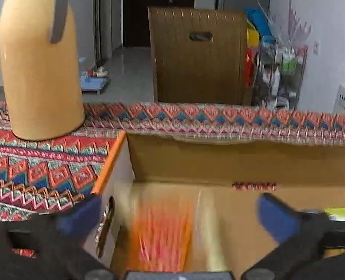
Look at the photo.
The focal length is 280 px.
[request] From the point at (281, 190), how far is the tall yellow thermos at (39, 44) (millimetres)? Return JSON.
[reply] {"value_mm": 383}
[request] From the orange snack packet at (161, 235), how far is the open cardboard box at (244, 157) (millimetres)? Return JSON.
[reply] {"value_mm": 136}
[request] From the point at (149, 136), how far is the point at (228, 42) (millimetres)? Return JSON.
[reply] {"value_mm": 815}
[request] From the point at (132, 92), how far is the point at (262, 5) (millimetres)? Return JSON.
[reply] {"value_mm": 1633}
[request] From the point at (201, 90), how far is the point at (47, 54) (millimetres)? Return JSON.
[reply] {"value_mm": 747}
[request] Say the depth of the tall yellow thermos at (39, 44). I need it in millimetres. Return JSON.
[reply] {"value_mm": 346}
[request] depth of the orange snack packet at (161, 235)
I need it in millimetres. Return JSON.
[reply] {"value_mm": 240}
